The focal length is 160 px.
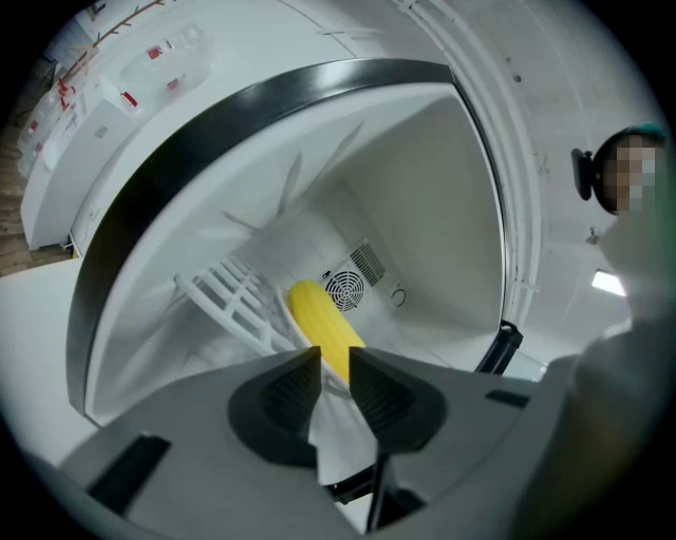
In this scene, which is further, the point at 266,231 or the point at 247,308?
the point at 266,231

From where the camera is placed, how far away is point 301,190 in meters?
0.153

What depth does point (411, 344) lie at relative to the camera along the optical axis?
0.312 metres

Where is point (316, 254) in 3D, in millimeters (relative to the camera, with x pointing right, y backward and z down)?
(-37, -273, -28)

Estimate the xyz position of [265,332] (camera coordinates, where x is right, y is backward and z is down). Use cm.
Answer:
(-5.6, -11.2, 4.8)

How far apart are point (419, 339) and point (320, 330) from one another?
0.861 ft

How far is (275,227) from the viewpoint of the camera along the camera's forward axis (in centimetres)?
23.6

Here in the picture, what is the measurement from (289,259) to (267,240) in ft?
0.156

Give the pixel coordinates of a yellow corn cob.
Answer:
(326, 326)

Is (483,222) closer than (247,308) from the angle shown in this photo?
No

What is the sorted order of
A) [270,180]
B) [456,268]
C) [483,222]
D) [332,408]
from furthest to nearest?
[332,408]
[456,268]
[483,222]
[270,180]

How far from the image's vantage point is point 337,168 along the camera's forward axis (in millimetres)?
159

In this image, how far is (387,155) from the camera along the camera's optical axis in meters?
0.165

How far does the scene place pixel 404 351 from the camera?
0.309 meters

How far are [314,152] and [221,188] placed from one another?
1.95 inches

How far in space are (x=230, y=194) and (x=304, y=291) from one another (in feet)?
0.478

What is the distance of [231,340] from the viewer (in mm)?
240

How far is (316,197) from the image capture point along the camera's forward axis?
0.817ft
